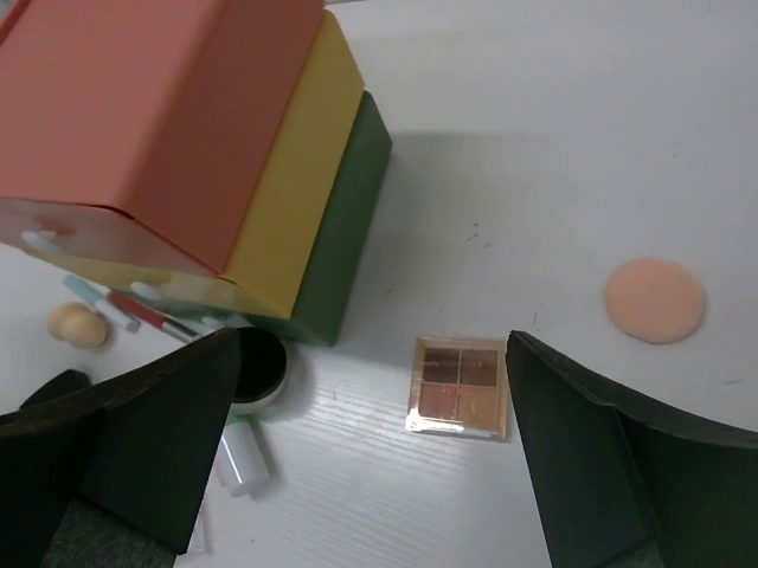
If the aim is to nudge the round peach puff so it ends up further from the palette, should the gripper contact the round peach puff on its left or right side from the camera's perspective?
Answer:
left
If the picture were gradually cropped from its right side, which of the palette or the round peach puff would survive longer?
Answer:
the palette
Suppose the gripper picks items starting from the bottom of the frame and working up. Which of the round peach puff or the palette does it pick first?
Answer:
the palette
